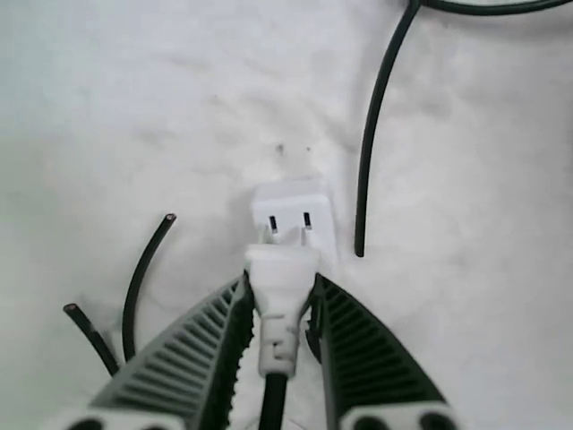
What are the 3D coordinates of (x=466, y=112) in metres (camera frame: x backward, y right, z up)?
(-0.158, 0.070, 0.040)

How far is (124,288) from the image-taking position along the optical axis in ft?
0.619

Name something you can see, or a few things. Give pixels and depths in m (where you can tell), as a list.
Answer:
- white socket (291, 210): 0.166 m
- tabletop (135, 107): 0.158 m
- white plug (282, 263): 0.125 m
- longer cord (372, 124)

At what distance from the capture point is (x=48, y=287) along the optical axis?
188 mm

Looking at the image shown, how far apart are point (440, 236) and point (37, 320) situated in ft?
0.633

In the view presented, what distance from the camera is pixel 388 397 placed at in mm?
82

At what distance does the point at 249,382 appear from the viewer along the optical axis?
20.8 cm

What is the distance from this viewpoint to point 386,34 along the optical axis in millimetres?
148

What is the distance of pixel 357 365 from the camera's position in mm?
92

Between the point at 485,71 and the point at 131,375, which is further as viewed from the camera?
the point at 485,71

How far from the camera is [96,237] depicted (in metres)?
0.179

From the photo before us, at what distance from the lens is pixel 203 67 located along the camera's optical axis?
0.152 m

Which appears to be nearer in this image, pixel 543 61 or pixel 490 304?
pixel 543 61

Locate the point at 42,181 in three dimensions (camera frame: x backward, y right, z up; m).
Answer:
(-0.169, -0.102, 0.015)

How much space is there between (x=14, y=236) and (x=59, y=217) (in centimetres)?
2.4

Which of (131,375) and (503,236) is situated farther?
(503,236)

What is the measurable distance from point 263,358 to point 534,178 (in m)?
0.134

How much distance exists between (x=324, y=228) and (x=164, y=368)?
0.306ft
